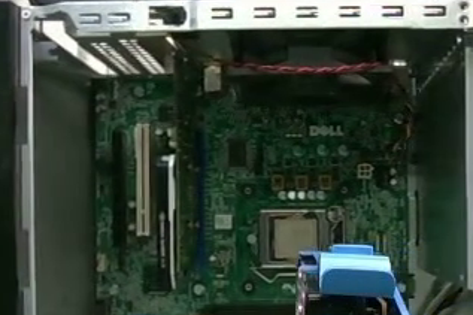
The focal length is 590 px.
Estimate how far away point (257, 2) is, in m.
0.304
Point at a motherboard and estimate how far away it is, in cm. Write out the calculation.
Location: (223, 182)
Opposite edges: (97, 233), (408, 229)
Span in pixels = sqrt((408 - 97)^2 + (233 - 229)^2) = 311 px
Real span ≈ 24.2 cm
Depth = focal length * real span / span in pixels = 590 * 24.2 / 311 = 45.9 cm
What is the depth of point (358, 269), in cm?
13.2
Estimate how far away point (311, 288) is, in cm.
14.0
